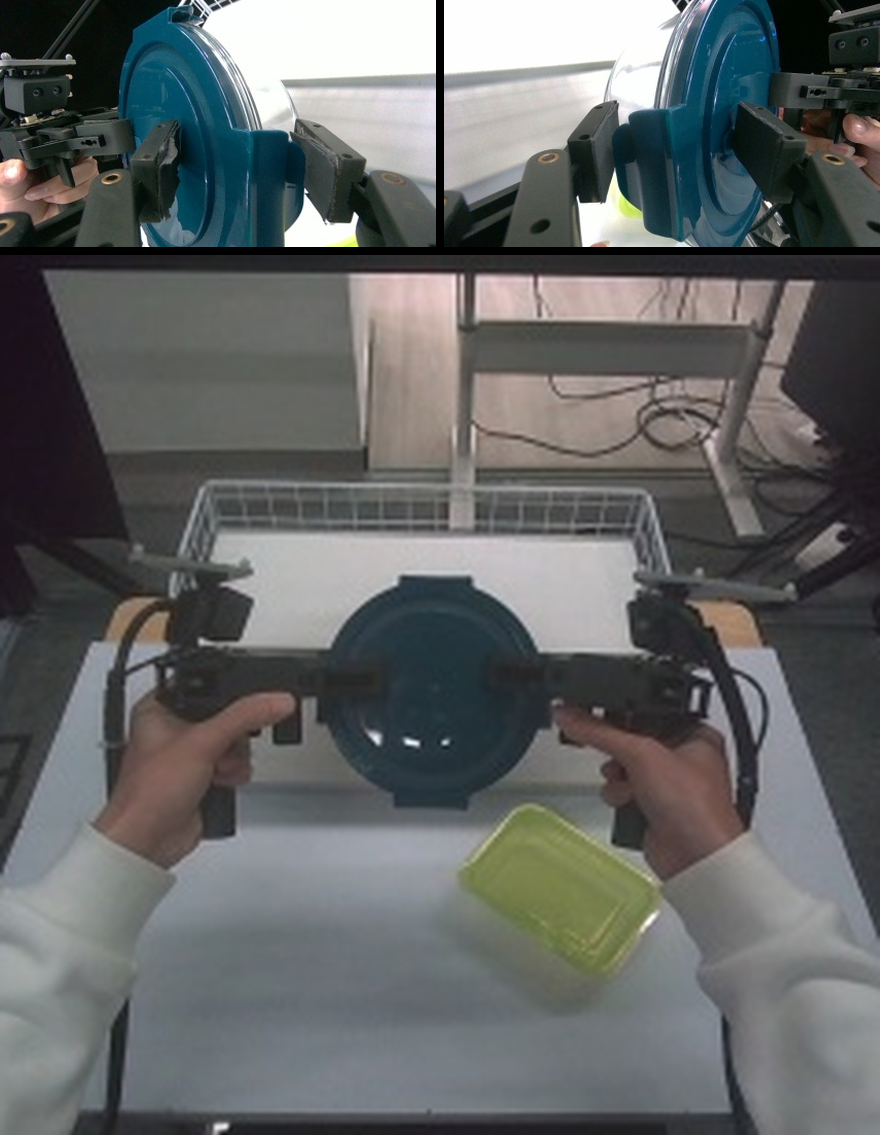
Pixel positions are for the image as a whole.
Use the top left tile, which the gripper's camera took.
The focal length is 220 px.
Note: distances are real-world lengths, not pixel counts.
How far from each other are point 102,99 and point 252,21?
2.728ft

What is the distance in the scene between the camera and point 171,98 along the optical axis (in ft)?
0.361

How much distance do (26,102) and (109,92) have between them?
3.340 feet

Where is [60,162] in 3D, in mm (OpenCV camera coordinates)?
(-122, 30, 172)

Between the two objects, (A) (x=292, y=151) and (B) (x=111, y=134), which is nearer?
(A) (x=292, y=151)

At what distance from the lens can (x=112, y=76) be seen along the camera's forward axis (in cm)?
112.0

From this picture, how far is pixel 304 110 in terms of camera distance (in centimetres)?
39.1

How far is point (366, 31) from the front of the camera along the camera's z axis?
15.39 inches

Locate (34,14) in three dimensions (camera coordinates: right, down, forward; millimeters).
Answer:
(-738, -437, 896)

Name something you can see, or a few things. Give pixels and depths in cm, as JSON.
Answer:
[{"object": "lid", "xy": [179, 103], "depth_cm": 10.1}]

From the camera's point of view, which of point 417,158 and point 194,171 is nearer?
point 194,171

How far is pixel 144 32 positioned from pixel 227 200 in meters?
0.105

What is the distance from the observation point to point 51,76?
0.215 metres

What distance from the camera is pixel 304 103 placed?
39.9cm

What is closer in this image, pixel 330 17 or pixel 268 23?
pixel 330 17

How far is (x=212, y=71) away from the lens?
0.080 meters

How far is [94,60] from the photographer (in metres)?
1.050

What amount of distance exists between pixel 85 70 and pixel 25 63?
0.972 metres
